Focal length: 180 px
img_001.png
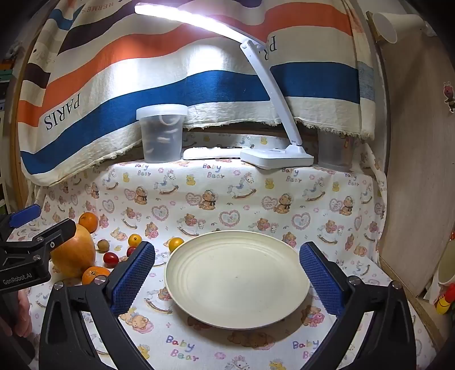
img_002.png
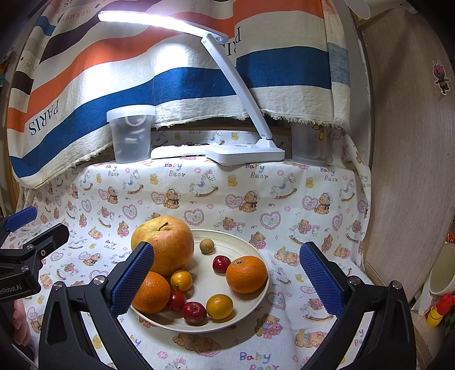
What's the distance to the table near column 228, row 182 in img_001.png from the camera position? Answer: 28.3 cm
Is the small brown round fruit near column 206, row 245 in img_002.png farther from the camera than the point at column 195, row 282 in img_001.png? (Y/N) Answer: Y
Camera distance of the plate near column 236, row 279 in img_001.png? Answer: 21.6 cm
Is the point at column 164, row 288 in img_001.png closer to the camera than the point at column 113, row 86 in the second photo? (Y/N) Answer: Y
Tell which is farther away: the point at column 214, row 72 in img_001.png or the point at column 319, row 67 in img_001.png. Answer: the point at column 214, row 72 in img_001.png
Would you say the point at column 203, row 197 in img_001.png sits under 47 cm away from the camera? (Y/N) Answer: Y
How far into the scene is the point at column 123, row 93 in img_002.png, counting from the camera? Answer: 28.9 cm
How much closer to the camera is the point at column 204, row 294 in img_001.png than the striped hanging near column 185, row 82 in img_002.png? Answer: 7.3 cm
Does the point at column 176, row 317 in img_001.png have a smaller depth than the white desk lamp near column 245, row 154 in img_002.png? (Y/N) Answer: Y
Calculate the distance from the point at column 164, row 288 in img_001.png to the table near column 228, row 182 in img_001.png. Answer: 18.7 cm
